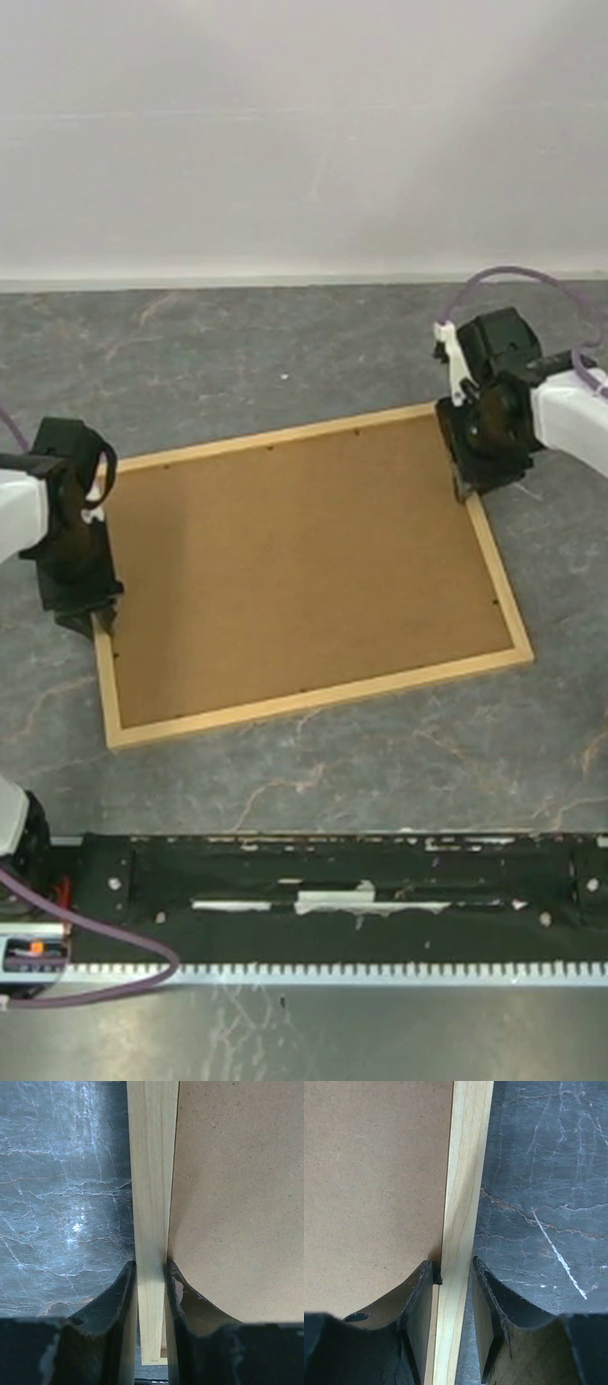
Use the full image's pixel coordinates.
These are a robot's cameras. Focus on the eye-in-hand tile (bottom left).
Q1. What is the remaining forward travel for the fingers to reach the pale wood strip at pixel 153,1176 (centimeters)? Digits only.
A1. 0.8

